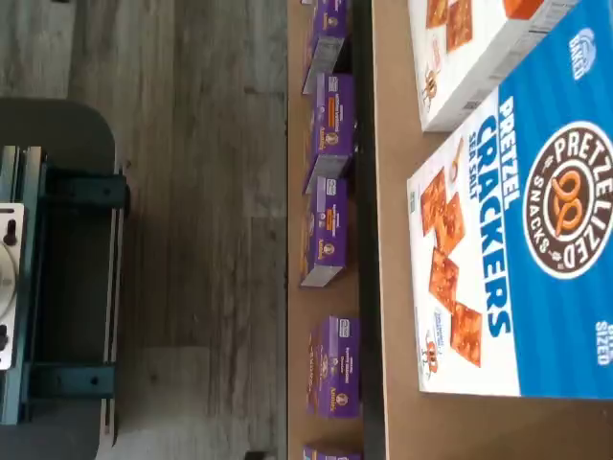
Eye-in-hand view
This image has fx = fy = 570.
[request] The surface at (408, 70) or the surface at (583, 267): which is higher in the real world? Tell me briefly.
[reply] The surface at (583, 267) is higher.
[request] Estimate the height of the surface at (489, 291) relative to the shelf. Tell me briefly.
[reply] Its height is 4.5 inches.
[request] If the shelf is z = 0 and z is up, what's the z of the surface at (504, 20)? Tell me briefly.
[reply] Its height is 5.0 inches.
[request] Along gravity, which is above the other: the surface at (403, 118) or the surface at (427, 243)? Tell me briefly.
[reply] It's the surface at (427, 243).
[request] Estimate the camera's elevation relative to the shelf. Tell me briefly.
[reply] The camera is at 14.4 inches.
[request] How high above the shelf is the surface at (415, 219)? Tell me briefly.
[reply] It's 0.7 inches up.
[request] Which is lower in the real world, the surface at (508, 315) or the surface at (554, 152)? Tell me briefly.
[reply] The surface at (508, 315) is lower.
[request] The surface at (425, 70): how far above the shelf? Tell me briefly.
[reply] It's 0.9 inches up.
